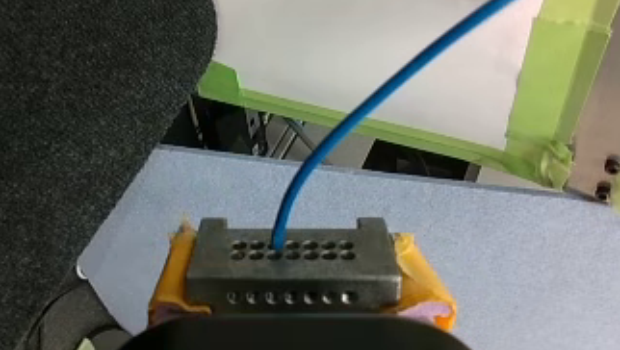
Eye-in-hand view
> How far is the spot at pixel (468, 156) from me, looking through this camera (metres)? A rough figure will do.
Approximately 0.48m
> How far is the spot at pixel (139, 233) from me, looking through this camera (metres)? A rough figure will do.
Approximately 0.64m
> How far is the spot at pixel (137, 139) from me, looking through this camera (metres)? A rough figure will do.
Approximately 0.43m
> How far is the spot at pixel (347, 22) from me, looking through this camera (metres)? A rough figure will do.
Approximately 0.43m
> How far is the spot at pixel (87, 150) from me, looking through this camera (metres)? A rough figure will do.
Approximately 0.40m
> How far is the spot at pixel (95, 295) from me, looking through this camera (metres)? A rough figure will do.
Approximately 0.80m
